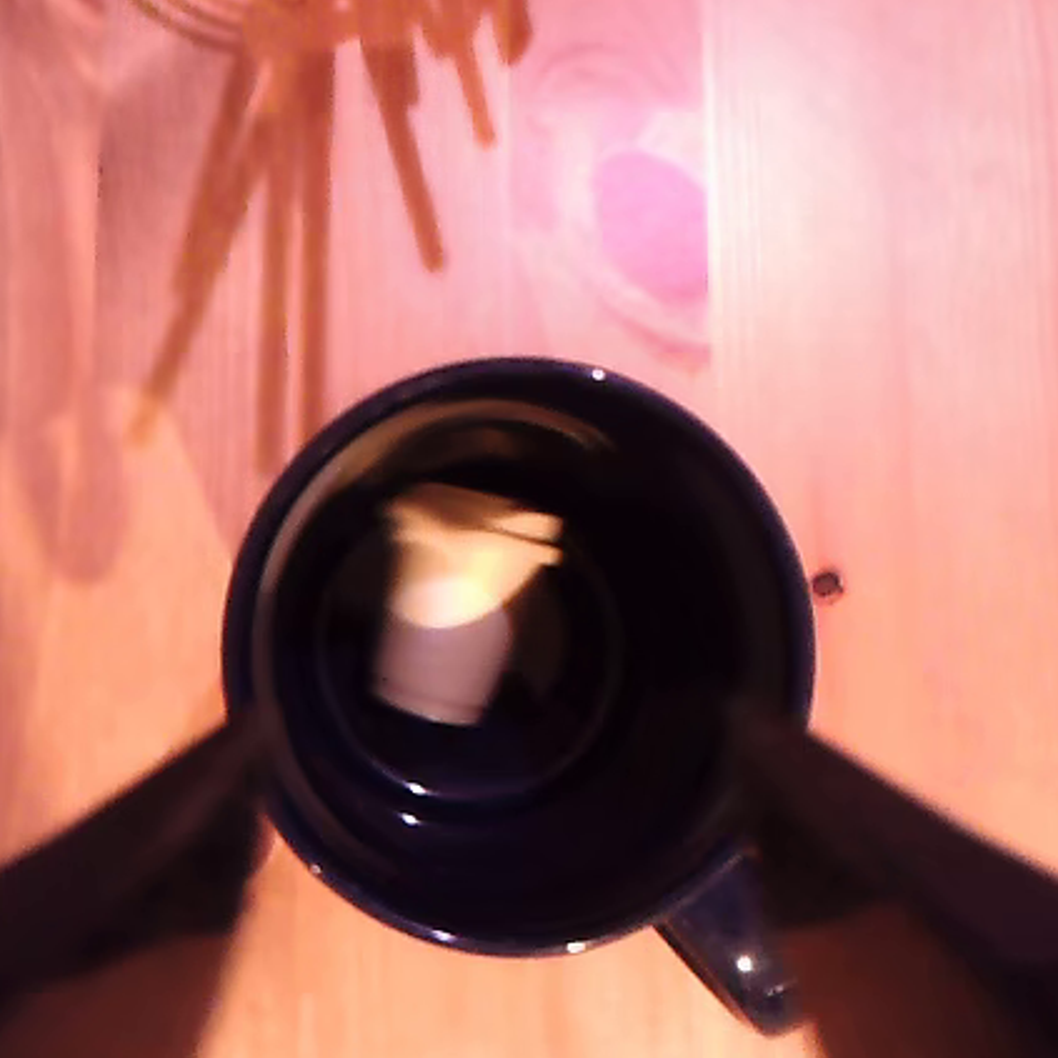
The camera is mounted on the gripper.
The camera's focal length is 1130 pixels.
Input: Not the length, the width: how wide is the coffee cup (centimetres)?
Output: 8.2cm
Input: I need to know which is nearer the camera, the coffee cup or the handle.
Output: The handle
